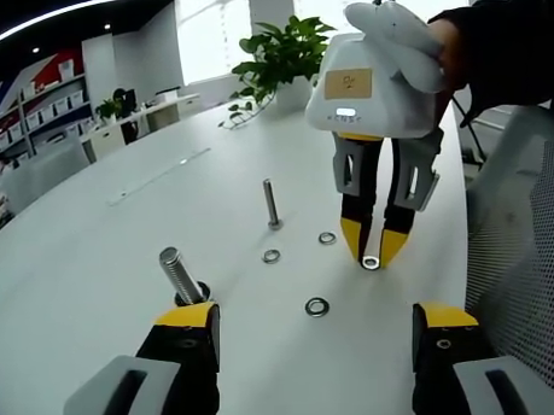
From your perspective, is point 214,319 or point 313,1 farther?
point 313,1

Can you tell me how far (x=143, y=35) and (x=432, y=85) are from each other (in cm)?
631.5

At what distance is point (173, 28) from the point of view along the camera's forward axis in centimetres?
362.5

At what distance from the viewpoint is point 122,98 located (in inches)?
113.05

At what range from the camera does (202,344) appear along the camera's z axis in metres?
0.080

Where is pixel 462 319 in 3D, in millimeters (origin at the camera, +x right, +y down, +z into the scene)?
(73, 47, 75)

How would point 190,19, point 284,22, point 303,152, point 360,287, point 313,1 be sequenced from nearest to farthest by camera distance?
point 360,287 < point 303,152 < point 313,1 < point 284,22 < point 190,19

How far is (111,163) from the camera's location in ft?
2.466

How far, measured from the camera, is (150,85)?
185.98 inches

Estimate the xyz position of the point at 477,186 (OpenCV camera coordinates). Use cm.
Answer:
(27.0, -2.6, 26.9)

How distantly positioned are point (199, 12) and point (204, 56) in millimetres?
816

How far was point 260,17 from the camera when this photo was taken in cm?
260.5

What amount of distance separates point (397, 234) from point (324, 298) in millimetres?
81

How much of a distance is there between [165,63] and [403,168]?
211.58 inches

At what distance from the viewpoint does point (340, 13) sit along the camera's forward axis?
2.114 m

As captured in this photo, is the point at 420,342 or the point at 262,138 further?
the point at 262,138

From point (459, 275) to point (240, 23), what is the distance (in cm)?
391.1

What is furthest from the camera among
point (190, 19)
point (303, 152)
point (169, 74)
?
point (169, 74)

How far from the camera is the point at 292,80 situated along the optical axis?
773 mm

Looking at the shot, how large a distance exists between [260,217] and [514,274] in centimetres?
29.4

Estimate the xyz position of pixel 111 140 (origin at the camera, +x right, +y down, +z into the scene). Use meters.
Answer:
(-1.921, -0.725, 2.416)

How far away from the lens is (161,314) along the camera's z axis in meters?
0.214

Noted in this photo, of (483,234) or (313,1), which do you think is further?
(313,1)
